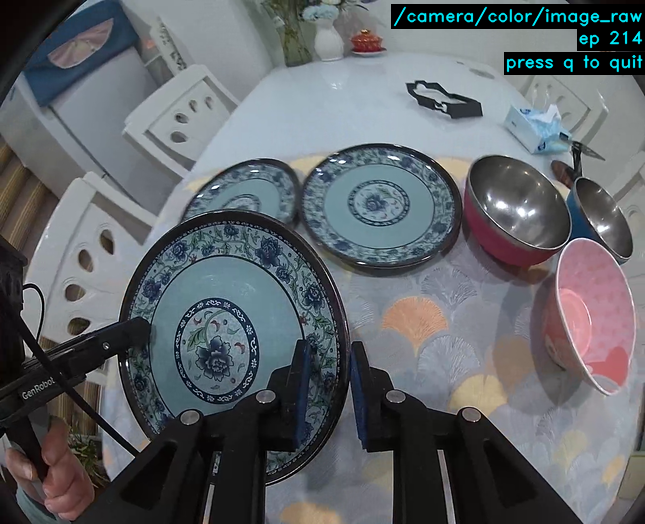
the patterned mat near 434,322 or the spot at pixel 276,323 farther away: The patterned mat near 434,322.
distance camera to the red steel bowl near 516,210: 19.5 cm.
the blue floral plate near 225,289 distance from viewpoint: 14.5 cm.
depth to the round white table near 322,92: 43.0 cm.
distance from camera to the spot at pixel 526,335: 17.0 cm.
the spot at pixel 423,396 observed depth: 17.5 cm.
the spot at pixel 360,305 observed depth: 21.7 cm.
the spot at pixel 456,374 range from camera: 17.6 cm.
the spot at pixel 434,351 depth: 18.7 cm.
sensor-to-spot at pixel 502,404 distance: 15.3 cm.
